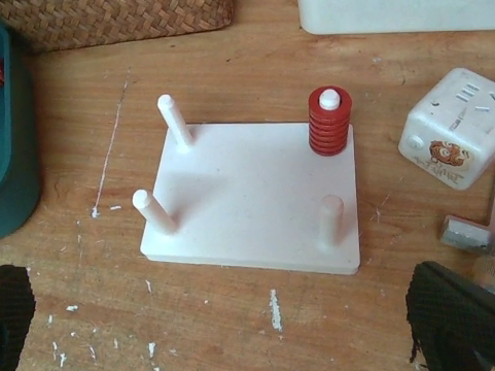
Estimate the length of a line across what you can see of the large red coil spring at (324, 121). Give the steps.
Actual span ≈ 2.8 cm
Endpoints: (309, 121), (349, 121)
Span in pixels = 349 − 309 = 40 px
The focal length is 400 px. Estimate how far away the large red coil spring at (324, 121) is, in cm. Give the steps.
Depth = focal length × actual span / span in pixels = 400 × 2.8 / 40 = 28.0 cm
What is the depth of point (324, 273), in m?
0.282
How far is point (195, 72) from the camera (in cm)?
41.5
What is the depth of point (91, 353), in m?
0.284
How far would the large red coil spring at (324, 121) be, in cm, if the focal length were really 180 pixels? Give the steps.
Depth = focal length × actual span / span in pixels = 180 × 2.8 / 40 = 12.6 cm
